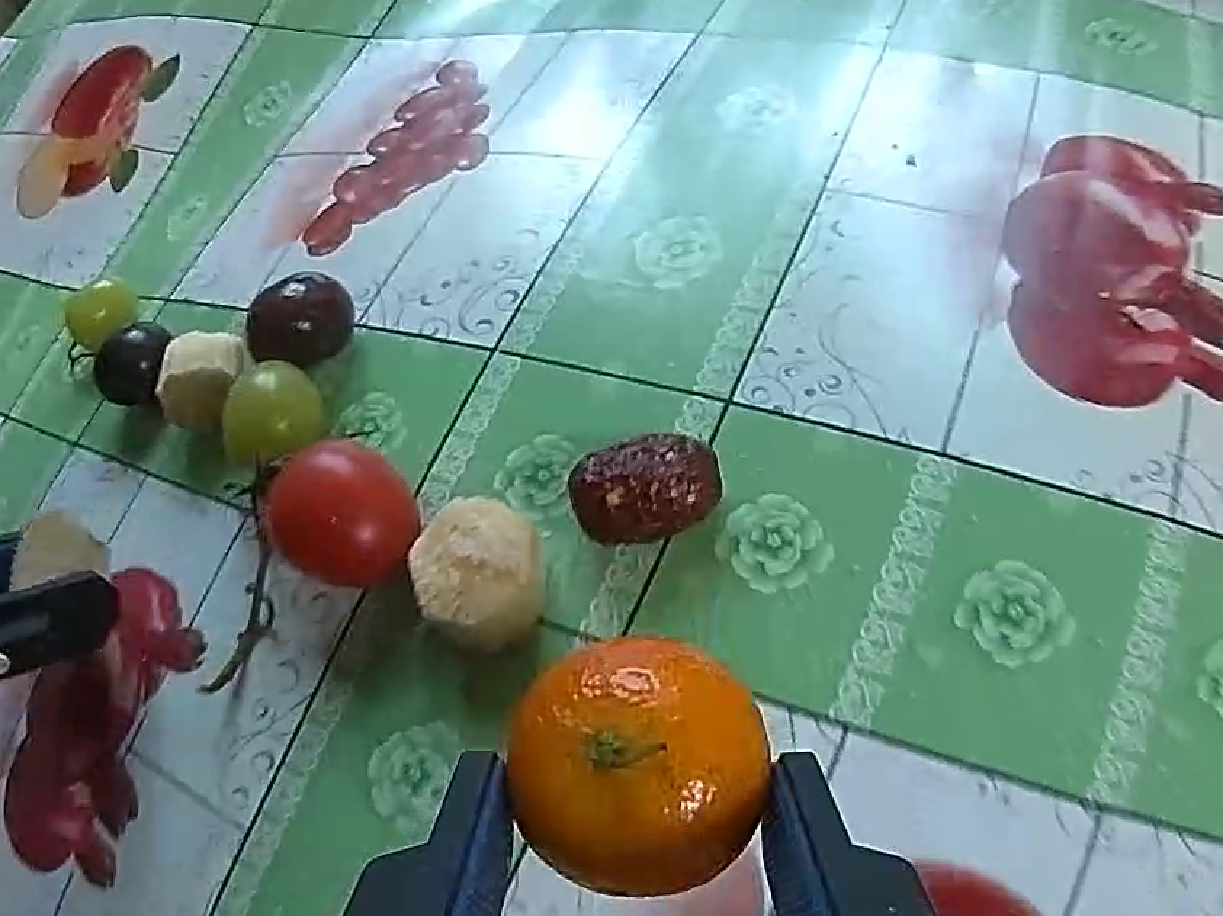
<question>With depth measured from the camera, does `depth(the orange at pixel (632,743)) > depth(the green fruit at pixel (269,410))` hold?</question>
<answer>No</answer>
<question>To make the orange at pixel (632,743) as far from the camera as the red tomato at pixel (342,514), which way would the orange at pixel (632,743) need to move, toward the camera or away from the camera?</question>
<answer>Away from the camera</answer>
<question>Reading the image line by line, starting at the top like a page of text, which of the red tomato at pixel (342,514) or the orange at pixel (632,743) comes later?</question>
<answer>The orange</answer>
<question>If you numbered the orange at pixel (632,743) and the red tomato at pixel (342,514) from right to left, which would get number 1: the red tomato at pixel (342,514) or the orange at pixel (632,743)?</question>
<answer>The orange</answer>
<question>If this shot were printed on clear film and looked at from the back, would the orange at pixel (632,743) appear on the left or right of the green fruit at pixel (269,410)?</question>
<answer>Left</answer>
